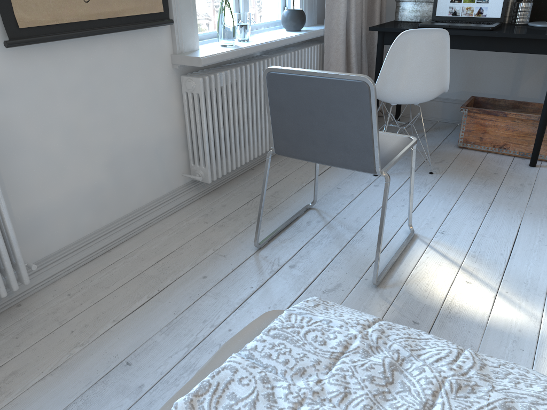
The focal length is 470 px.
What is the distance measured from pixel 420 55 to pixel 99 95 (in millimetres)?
1599

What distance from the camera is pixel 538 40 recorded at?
2.62m

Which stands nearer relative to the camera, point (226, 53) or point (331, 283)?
point (331, 283)

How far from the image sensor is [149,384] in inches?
55.8

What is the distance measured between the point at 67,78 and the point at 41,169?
14.1 inches

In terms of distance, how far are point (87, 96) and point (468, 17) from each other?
2.45 metres

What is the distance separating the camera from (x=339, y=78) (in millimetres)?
1541

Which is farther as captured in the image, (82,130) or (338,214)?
(338,214)

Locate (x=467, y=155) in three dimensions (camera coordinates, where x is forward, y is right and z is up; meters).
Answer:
(3.08, 1.26, 0.38)

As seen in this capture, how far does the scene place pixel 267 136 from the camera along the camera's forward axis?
9.37ft

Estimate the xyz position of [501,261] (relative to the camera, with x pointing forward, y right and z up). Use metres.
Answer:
(1.97, 0.95, -0.20)

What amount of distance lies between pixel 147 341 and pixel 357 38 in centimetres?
260

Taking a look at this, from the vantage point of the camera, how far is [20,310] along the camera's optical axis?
1.74m

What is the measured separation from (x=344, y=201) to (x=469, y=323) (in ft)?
3.34

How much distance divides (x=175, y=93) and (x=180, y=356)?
1327 mm

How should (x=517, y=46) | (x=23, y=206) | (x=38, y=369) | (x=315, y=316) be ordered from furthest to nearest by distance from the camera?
(x=517, y=46) > (x=23, y=206) > (x=38, y=369) > (x=315, y=316)

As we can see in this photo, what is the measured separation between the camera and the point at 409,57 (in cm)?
247

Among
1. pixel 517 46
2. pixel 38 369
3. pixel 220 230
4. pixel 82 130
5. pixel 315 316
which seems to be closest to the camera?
pixel 315 316

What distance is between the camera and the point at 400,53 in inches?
96.9

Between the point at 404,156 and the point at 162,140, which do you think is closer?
the point at 162,140

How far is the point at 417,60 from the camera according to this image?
2473 millimetres

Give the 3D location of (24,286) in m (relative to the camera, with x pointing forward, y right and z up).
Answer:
(1.81, -0.95, -0.28)

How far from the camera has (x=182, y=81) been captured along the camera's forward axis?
2.29m
